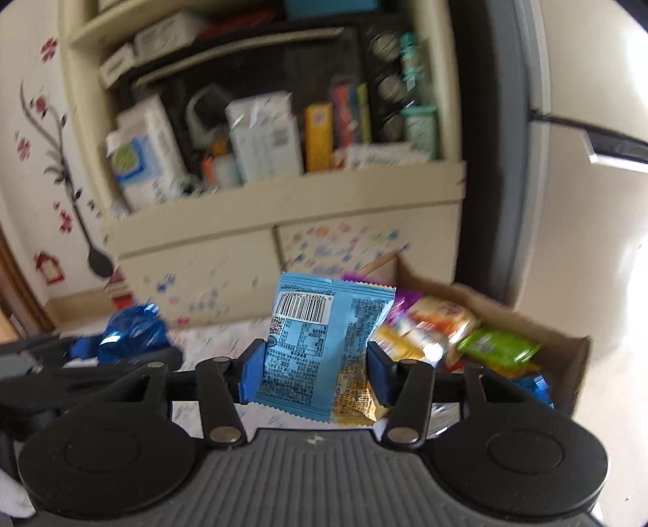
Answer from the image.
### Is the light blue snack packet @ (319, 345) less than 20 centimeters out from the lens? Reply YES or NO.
YES.

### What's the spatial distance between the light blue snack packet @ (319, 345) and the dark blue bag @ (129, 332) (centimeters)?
12.3 centimeters.

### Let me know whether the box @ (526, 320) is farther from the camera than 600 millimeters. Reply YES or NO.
NO.

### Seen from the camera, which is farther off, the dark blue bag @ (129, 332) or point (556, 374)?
Point (556, 374).

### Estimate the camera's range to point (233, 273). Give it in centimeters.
42.8 centimeters.

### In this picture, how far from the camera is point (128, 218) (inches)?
14.6 inches.

